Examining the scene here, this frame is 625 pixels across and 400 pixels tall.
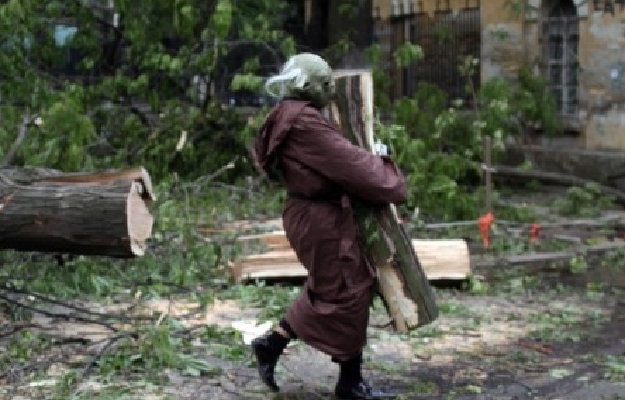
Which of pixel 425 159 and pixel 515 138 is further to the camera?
pixel 515 138

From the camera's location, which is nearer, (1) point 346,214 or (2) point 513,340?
(1) point 346,214

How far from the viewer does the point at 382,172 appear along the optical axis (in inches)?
230

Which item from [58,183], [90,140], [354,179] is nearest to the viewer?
[354,179]

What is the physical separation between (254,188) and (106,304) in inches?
188

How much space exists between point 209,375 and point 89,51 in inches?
286

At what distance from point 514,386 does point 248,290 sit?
2766mm

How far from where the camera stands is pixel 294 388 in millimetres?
6455

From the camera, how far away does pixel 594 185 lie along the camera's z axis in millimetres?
14434

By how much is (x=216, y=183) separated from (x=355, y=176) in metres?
6.36

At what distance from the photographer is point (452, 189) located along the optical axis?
39.6 ft

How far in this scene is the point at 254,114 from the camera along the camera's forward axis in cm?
1375

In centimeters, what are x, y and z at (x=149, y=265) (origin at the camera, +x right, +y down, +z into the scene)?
(-129, 52, 921)

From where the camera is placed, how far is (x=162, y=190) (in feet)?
32.5

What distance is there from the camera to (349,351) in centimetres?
595

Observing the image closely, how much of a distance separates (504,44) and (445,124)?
4884 millimetres

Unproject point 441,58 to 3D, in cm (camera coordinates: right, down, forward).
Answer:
(216, -237, 1954)

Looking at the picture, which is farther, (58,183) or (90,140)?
(90,140)

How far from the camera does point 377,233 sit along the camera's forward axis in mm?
6027

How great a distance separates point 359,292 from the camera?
5.92 m

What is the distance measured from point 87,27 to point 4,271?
16.9 feet

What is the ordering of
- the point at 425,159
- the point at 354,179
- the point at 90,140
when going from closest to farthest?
the point at 354,179 < the point at 90,140 < the point at 425,159

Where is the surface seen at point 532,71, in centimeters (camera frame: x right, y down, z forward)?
(327, -192, 1738)
